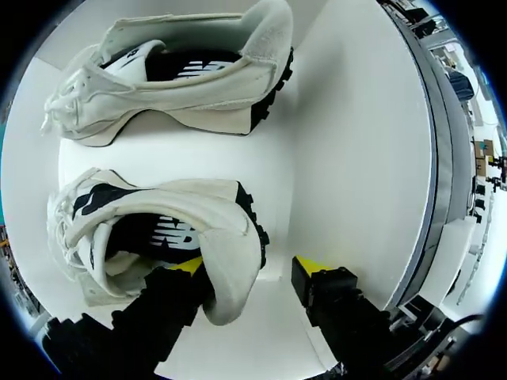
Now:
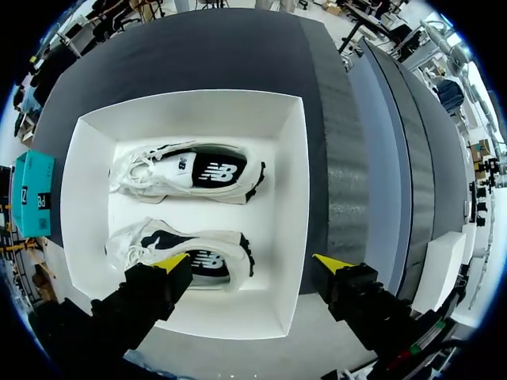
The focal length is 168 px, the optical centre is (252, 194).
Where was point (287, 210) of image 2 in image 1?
[341, 132]
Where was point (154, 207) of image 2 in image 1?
[105, 152]
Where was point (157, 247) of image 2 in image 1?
[85, 211]
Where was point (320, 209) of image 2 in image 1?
hidden
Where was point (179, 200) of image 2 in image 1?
[140, 134]
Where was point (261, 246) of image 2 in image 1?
[273, 211]
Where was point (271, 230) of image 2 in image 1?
[292, 183]
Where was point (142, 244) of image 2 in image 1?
[74, 209]
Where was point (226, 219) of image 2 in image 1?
[214, 161]
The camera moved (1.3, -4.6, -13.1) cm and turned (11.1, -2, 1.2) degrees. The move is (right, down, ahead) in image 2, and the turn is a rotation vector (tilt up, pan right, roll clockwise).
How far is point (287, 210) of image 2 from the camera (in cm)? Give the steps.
Same point in image 1: (341, 132)
Lens distortion: too large to triangulate
Depth ≈ 23.0 cm
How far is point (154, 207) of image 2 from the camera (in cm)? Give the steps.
Same point in image 1: (105, 152)
Lens distortion: too large to triangulate
Depth ≈ 28.7 cm
